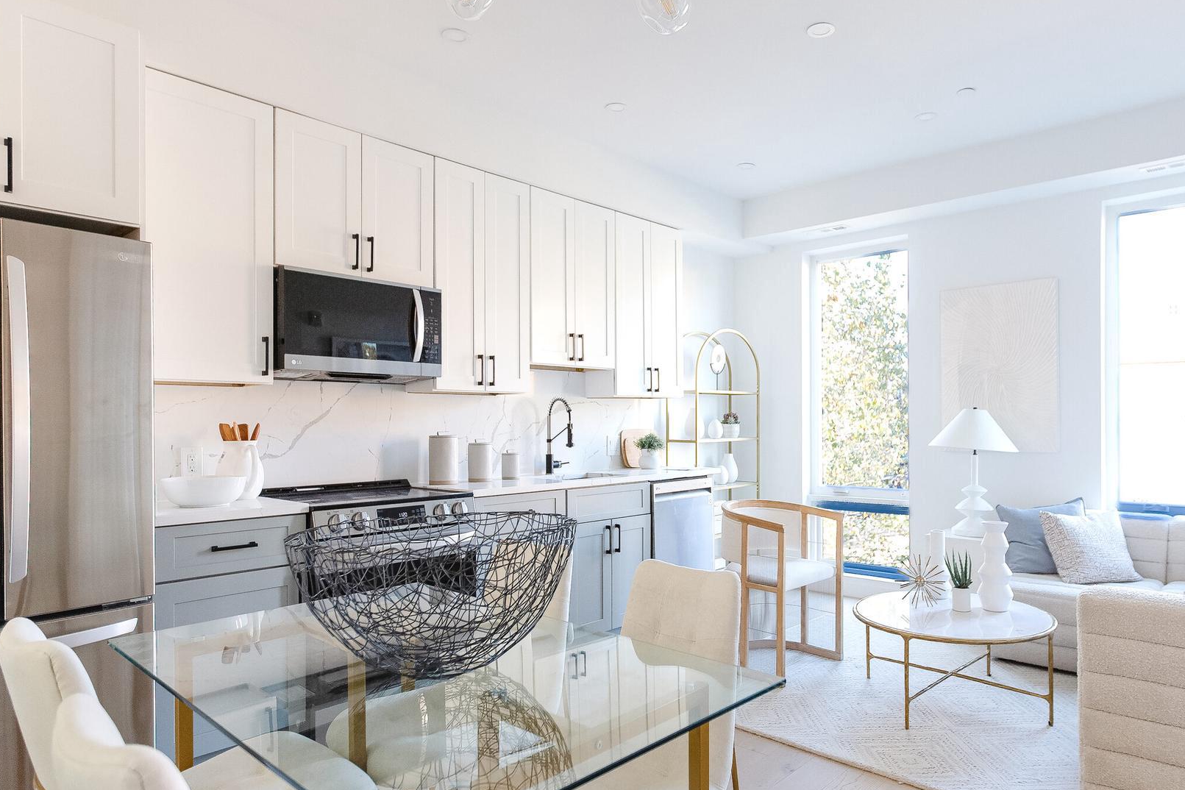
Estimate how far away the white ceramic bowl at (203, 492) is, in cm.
268.4
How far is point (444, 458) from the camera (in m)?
3.748
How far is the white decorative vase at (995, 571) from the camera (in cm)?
329.3
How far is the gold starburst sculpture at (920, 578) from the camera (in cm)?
338.1
